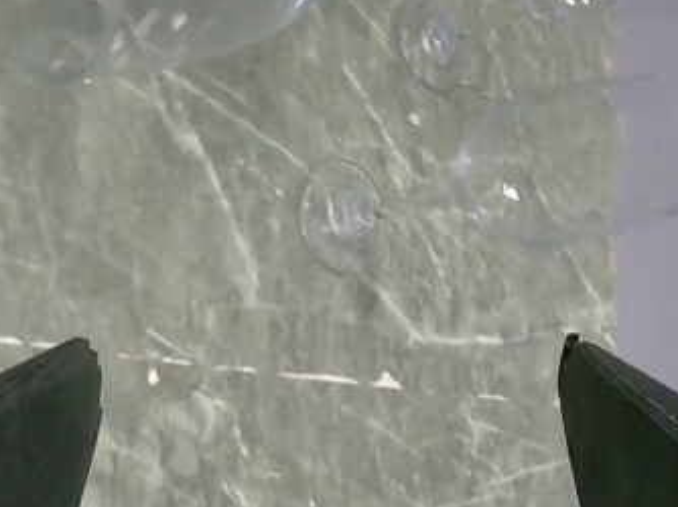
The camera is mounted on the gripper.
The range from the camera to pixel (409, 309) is 51.2 cm.
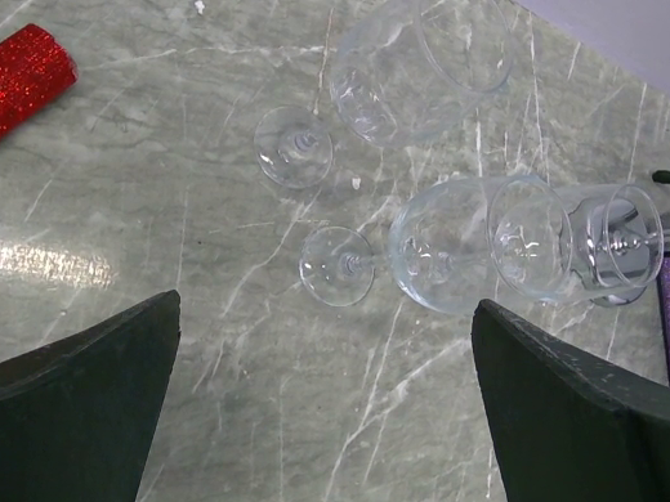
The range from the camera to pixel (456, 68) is 51.4 cm.
